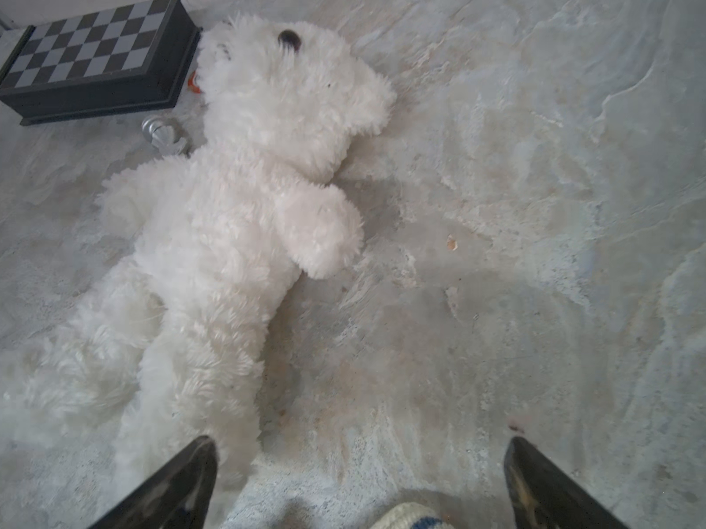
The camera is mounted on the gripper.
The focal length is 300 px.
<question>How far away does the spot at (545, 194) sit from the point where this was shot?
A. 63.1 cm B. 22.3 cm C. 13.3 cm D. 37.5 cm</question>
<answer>B.</answer>
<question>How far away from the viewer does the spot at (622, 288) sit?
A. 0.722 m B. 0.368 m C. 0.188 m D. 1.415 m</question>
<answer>C.</answer>
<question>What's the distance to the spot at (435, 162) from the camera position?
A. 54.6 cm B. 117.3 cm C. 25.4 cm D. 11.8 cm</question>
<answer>C.</answer>
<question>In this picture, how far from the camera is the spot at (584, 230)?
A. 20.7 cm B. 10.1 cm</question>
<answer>A.</answer>
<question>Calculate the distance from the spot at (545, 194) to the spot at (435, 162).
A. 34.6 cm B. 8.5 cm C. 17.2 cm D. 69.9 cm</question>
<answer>B.</answer>
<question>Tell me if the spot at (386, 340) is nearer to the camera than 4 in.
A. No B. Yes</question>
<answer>A.</answer>
